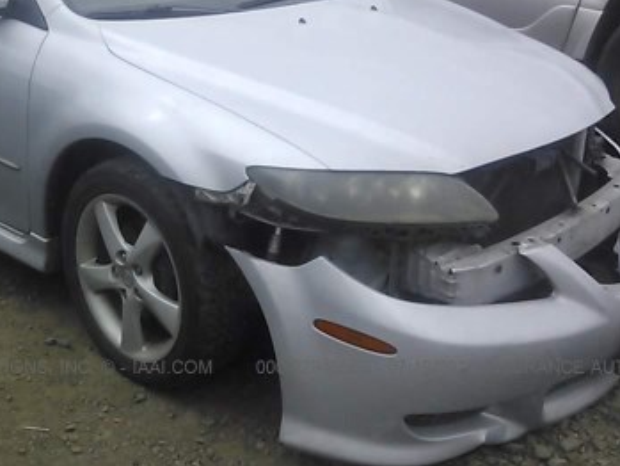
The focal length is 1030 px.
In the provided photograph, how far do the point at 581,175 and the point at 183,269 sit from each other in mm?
1283

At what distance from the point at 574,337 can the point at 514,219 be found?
1.18 feet

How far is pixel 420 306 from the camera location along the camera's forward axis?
254cm

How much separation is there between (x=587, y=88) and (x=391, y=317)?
1.19 m

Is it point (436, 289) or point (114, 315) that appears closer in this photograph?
point (436, 289)

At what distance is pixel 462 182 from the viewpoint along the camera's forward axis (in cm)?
261

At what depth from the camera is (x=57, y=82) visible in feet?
9.83

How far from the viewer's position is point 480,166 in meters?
2.66

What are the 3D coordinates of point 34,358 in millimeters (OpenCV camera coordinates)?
(-869, 396, 3235)

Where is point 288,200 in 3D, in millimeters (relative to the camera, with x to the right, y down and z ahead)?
(-52, -80, 2507)

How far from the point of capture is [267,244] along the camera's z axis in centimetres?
261

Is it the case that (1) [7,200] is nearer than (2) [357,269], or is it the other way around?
(2) [357,269]

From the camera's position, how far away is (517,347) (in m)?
2.60

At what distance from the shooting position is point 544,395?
108 inches

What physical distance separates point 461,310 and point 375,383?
276mm

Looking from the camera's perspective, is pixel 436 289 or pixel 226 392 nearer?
pixel 436 289

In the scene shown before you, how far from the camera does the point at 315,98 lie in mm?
2765

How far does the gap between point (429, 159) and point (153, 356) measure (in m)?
0.99

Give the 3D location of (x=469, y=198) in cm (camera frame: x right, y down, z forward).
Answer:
(40, -9, 258)

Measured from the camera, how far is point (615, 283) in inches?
118

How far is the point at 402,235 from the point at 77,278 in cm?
114
